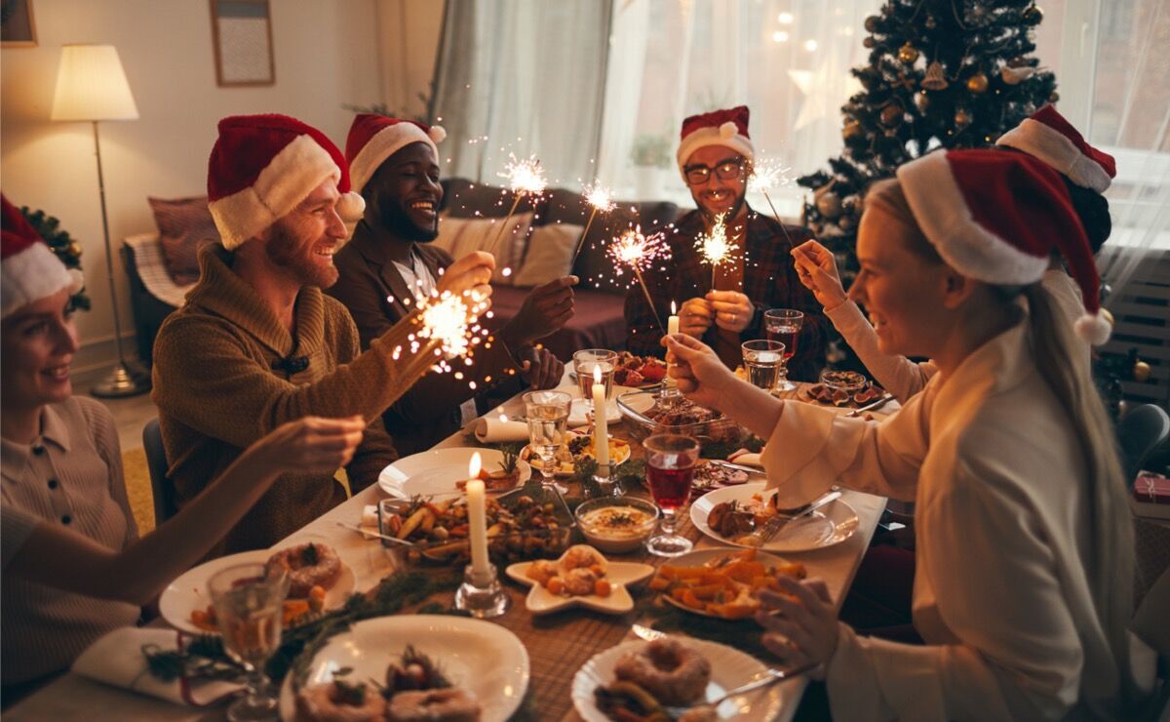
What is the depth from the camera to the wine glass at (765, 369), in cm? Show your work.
Opposite edges: (769, 339), (769, 392)
Actual size parallel to the image plane: about 13.3 cm
Size in the image = 392 - 339 = 53 px
Focal length: about 980 px
Distance from the camera = focal length * actual size / size in the image = 980 * 13.3 / 53 = 245.9 cm
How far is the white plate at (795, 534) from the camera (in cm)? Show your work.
Opposite edges: (691, 507), (857, 528)
Actual size parallel to the image plane: about 30.9 cm
Size in the image = sqrt((857 - 691)^2 + (528 - 507)^2) = 167 px
Distance from the camera = focal length * actual size / size in the image = 980 * 30.9 / 167 = 181.3 cm
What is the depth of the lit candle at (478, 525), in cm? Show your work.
Opposite edges: (475, 452), (481, 583)
Actual size parallel to the image plane: about 19.7 cm
Size in the image = sqrt((481 - 475)^2 + (583 - 452)^2) = 131 px
Distance from the camera = focal length * actual size / size in the image = 980 * 19.7 / 131 = 147.4 cm
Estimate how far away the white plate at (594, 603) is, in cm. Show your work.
Opposite edges: (504, 571), (654, 571)
Actual size parallel to the image plane: about 22.9 cm
Size in the image = 654 - 504 = 150 px
Distance from the camera = focal length * actual size / size in the image = 980 * 22.9 / 150 = 149.6 cm
